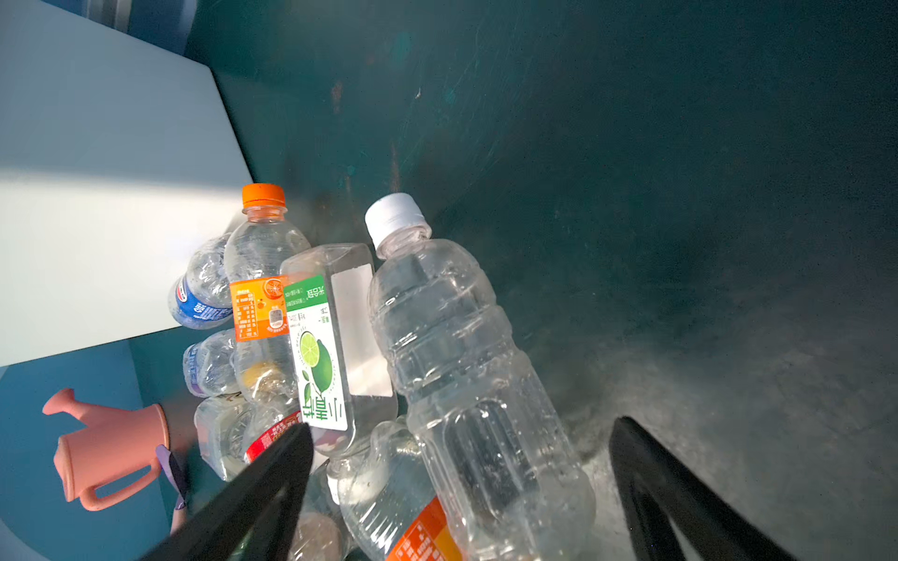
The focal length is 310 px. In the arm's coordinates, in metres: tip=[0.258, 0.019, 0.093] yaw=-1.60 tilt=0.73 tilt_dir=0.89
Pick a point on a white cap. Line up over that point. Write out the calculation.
White cap: pixel (394, 213)
Where the gripper would land: (506, 386)
Gap right in the picture ≈ -0.062 m
Gap up in the picture ≈ 0.069 m
Picture right, in the arm's axes = (cos(yaw), sin(yaw)) = (cos(-1.60), sin(-1.60)) = (-0.029, -1.000)
Picture up, in the arm's axes = (-sin(yaw), cos(yaw)) = (1.000, -0.029)
Move = gap right × picture right + gap up × picture up = -0.062 × (-0.029, -1.000) + 0.069 × (1.000, -0.029) = (0.071, 0.060) m
Goal = tip + move = (0.258, 0.019) + (0.071, 0.060) = (0.329, 0.079) m
Distance to move = √(0.071² + 0.060²) = 0.093 m
Lined up before moving (within 0.02 m)? 0.093 ≥ 0.02, so no
